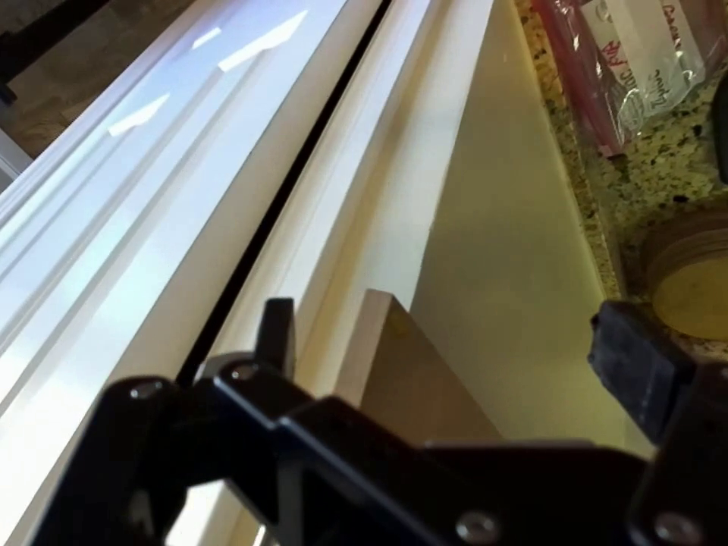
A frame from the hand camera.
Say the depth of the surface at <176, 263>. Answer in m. 0.328 m
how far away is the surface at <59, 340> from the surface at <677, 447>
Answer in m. 0.364 m
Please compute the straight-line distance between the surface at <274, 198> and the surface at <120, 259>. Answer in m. 0.118 m
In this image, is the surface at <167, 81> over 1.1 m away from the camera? no
